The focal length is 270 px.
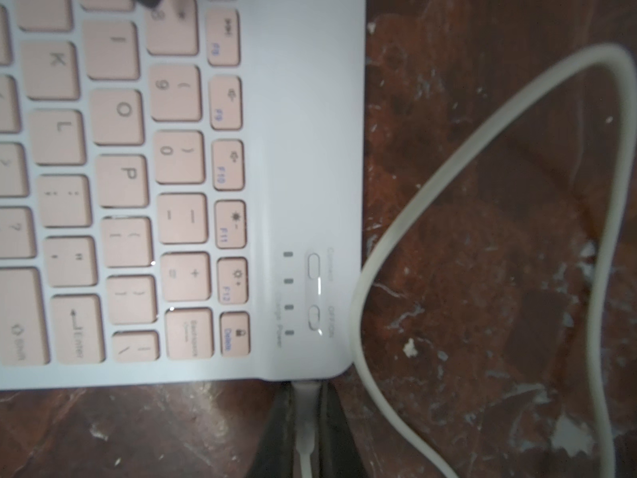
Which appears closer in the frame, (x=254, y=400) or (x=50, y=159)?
(x=50, y=159)

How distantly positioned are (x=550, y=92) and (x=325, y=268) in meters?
0.091

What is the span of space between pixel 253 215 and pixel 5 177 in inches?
2.75

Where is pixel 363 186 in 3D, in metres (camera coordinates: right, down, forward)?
(0.014, -0.016, 0.089)

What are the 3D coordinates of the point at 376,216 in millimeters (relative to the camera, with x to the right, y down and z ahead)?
(19, -7, 91)

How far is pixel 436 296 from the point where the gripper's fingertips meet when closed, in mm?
57

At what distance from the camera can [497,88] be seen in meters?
0.090

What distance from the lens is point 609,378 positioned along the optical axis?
0.111 meters

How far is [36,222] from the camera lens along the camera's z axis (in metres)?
0.073

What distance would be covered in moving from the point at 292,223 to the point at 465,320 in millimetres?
71

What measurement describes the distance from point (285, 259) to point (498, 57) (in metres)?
0.090

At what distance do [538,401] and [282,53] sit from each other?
5.84 inches

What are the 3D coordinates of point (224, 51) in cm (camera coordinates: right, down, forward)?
(-2.7, -5.0, 7.5)

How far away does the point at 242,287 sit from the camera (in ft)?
0.278

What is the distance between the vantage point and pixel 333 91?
0.267 feet

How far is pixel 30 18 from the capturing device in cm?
6.7

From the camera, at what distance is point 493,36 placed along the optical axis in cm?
8.8

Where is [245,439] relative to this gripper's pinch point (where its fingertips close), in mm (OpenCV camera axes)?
(-22, 17, 1)

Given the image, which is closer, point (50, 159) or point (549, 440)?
point (50, 159)

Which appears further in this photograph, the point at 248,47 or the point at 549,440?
the point at 549,440

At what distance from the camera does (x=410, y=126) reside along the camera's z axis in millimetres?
88

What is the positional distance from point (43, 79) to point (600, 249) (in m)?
0.185

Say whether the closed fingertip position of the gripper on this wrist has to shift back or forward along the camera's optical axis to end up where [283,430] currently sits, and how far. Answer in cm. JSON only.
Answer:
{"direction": "back", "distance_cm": 2.5}

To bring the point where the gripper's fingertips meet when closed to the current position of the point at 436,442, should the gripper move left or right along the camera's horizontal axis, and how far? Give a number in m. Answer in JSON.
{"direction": "right", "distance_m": 0.050}

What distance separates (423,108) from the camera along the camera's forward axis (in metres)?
0.088
